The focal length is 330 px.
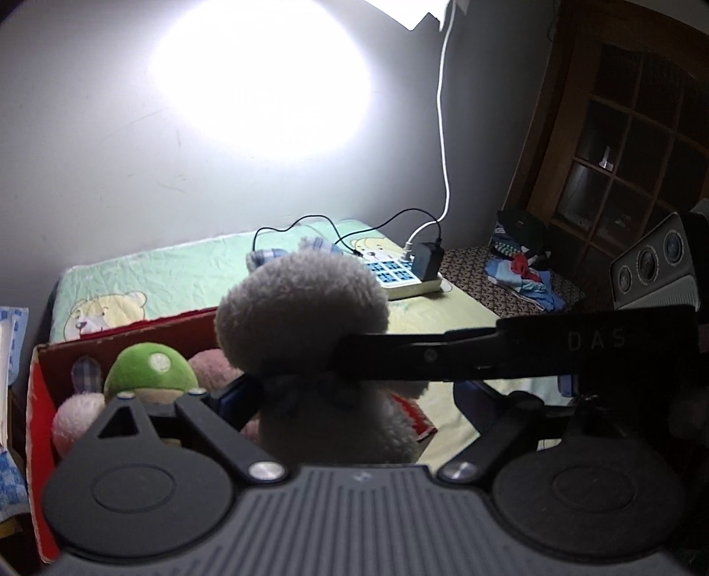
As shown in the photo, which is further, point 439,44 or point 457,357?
point 439,44

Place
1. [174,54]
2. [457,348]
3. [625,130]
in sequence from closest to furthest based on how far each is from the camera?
[457,348] < [174,54] < [625,130]

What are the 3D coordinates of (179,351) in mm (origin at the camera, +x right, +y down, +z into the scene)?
(-173, 52, 268)

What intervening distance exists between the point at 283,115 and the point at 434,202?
0.65m

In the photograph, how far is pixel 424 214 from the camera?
1105 millimetres

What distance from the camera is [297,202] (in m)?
0.76

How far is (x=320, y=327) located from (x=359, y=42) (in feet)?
2.50

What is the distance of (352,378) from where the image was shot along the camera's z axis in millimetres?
123

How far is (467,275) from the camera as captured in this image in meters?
1.08

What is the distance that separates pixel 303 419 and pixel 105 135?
1.967 feet

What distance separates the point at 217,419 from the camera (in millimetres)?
78

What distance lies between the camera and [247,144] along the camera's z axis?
59.3 centimetres

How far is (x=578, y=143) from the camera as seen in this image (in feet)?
3.96

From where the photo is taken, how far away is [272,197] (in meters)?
0.70

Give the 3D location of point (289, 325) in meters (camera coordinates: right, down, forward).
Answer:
(-0.029, 0.012, 0.121)

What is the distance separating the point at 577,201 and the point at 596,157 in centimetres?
24.8

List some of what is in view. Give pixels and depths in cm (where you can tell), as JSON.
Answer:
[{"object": "rabbit", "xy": [306, 310], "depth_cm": 12.2}, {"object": "box", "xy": [40, 399]}, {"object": "green plush", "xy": [151, 368], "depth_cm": 17.9}, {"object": "white power strip", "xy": [399, 279], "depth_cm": 60.7}, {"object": "dark cabinet", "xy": [621, 155], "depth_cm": 106.9}]

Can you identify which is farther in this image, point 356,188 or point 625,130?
point 625,130
